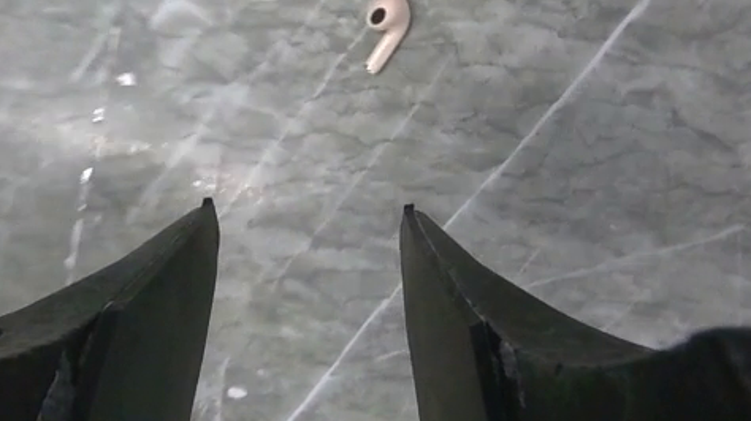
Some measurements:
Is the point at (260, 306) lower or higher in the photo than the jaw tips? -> Lower.
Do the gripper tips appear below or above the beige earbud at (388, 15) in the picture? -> Below.
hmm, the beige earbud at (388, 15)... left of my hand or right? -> Right.
